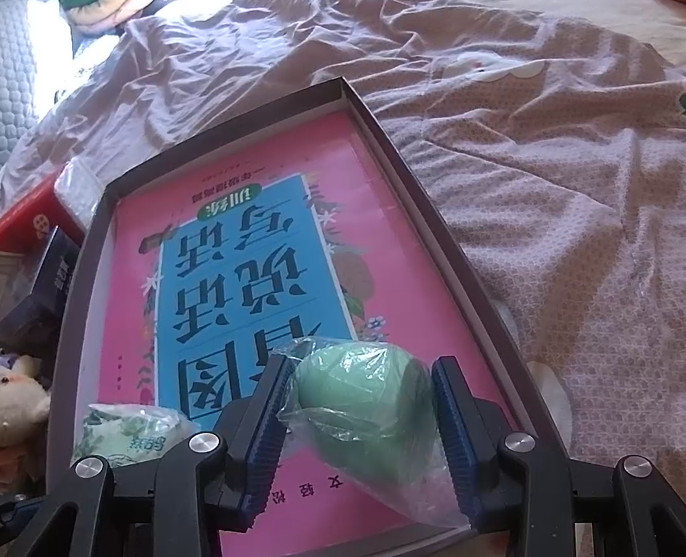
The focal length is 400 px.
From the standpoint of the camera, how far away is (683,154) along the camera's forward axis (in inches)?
6.77

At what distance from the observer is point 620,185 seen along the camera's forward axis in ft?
0.587

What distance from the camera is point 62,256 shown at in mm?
241

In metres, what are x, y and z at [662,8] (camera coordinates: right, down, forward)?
(0.428, -0.364, 0.314)

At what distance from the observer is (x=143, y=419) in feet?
0.460

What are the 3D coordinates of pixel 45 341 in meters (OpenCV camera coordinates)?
(-0.208, 0.046, 0.222)

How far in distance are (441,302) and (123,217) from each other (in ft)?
0.874

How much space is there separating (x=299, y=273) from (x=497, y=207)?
0.370ft

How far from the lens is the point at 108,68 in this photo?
22.66 inches

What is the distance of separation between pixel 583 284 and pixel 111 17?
2.028 metres

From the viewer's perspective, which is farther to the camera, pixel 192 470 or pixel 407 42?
pixel 407 42

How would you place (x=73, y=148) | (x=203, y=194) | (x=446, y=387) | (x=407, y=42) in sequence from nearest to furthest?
(x=446, y=387)
(x=203, y=194)
(x=407, y=42)
(x=73, y=148)

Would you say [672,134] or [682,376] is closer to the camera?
[682,376]

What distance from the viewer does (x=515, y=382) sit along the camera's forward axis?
0.131 metres

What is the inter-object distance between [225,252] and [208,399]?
0.315ft

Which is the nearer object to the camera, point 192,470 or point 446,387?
point 192,470

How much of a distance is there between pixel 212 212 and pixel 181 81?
354 millimetres

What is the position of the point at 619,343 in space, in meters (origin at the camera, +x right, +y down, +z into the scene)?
(0.118, 0.030, 0.141)

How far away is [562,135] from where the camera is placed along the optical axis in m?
0.219

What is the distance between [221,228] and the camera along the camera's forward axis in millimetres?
259

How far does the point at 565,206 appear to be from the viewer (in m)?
0.187

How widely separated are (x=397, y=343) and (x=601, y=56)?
28.1 centimetres

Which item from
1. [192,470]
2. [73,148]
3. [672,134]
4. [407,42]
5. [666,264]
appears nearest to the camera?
[192,470]
